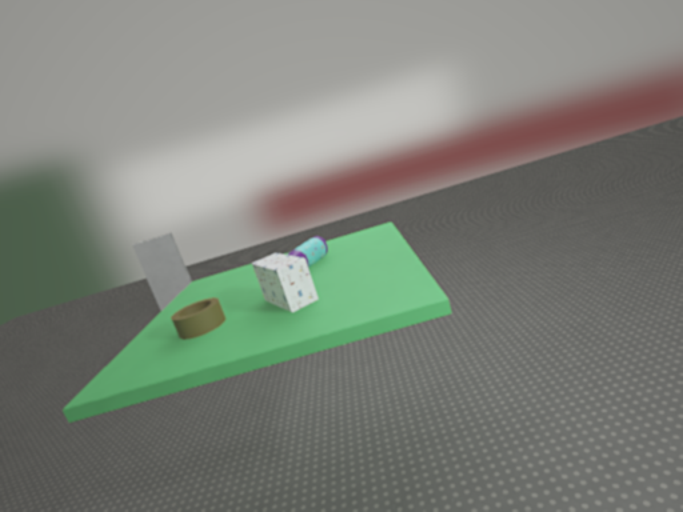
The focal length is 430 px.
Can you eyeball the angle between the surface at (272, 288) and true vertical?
approximately 0 degrees
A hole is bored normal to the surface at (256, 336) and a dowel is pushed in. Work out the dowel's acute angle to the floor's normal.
approximately 0 degrees
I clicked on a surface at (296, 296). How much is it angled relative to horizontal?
approximately 90 degrees
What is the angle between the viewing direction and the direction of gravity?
approximately 76 degrees
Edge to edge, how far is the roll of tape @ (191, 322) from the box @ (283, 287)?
approximately 9.8 centimeters
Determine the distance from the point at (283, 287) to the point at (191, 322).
approximately 21.6 centimeters
